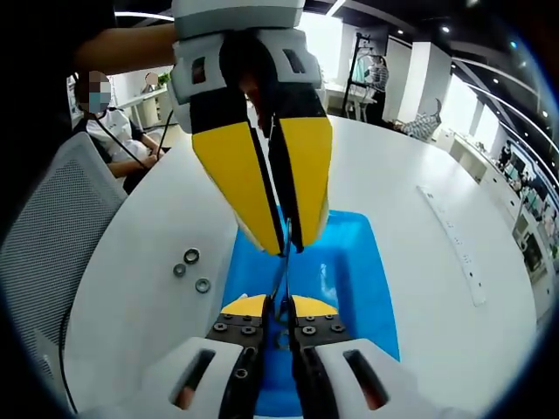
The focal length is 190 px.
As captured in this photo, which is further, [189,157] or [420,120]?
[420,120]

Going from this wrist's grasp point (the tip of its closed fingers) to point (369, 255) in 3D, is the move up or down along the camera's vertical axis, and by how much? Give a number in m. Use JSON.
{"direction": "up", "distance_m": 0.024}

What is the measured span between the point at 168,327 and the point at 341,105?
2850mm

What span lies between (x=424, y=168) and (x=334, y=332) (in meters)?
0.559

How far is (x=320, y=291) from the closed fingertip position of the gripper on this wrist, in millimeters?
55

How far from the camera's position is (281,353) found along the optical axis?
121 millimetres

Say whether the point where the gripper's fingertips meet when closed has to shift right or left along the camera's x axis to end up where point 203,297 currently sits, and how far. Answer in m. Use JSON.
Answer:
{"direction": "left", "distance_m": 0.078}

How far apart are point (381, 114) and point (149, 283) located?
256.6 cm

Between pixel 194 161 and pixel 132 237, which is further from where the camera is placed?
pixel 194 161

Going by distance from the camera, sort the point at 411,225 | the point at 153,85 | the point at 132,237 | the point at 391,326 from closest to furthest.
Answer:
the point at 391,326
the point at 132,237
the point at 411,225
the point at 153,85

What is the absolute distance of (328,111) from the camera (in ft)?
8.010

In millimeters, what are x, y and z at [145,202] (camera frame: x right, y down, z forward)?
(-212, -16, 233)

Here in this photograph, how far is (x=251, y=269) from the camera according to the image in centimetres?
17.8

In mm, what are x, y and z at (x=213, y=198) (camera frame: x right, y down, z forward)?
(-96, -21, 251)

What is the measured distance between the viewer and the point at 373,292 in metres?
0.130

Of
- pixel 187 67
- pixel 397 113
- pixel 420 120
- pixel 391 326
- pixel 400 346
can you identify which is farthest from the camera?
pixel 397 113

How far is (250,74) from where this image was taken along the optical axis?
7.8 cm

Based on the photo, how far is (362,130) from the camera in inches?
22.13

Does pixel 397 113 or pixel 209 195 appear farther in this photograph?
pixel 397 113

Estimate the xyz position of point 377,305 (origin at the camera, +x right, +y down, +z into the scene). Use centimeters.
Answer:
(7.7, 7.4, 11.9)

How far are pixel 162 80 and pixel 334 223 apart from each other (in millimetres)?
3933

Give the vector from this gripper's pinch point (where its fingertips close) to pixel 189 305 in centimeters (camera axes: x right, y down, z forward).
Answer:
(-9.1, 2.6, 1.8)

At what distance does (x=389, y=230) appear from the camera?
23.2 cm

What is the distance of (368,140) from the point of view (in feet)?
1.605

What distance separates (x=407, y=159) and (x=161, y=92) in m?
3.328

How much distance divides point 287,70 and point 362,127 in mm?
646

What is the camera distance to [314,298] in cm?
16.1
